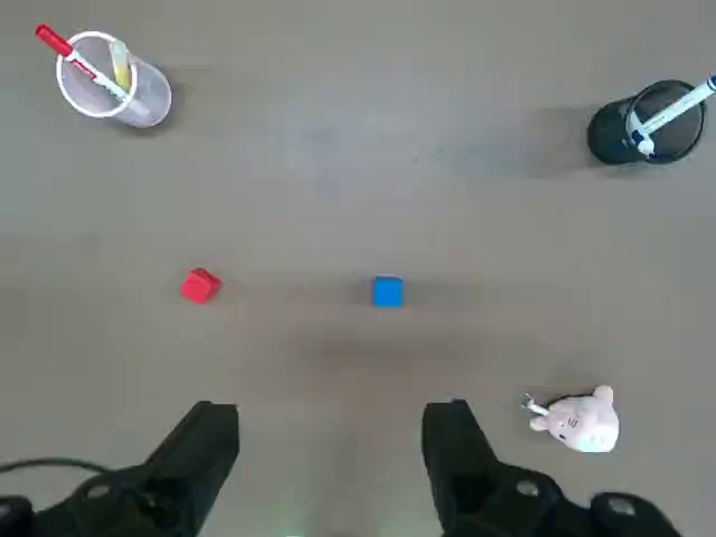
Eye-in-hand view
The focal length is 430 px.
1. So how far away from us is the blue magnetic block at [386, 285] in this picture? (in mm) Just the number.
579
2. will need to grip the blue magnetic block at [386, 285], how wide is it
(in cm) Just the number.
3.9
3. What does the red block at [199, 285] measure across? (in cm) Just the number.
4.0
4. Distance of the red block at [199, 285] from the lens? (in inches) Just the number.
22.8
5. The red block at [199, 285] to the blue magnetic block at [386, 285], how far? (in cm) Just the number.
25.0
